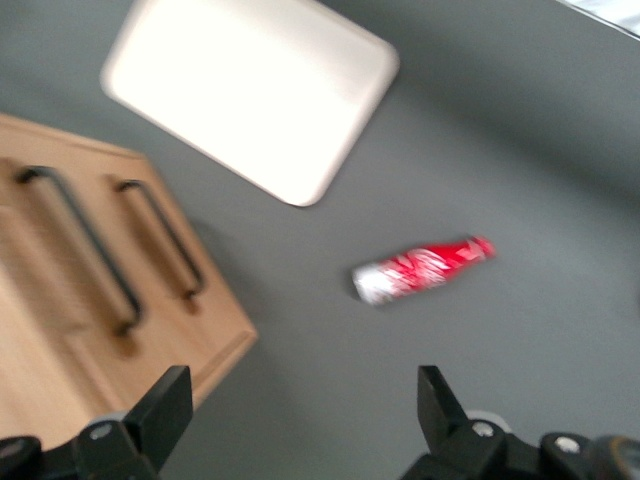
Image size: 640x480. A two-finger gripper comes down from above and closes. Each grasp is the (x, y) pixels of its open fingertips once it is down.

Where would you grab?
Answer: [[416, 241], [432, 286]]

